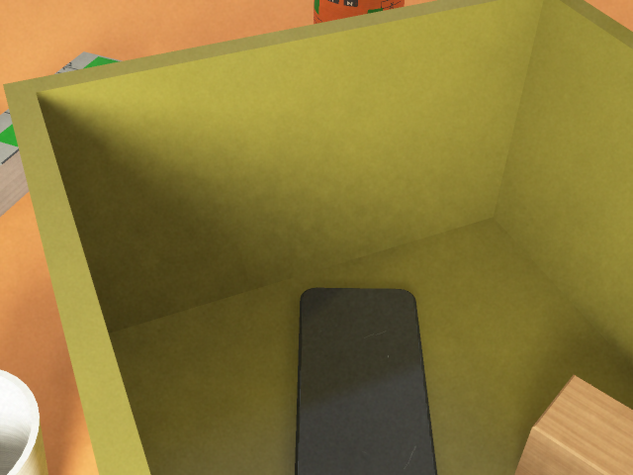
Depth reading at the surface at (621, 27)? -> 38.4 centimetres
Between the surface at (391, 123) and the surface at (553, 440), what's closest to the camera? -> the surface at (553, 440)
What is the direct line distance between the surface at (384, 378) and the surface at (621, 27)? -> 22.3 centimetres
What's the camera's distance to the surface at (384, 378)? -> 41.5 centimetres
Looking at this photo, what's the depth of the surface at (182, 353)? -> 43.6 centimetres
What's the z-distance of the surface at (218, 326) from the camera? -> 45.1 centimetres
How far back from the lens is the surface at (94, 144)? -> 36.1 centimetres
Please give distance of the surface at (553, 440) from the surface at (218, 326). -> 20.4 centimetres
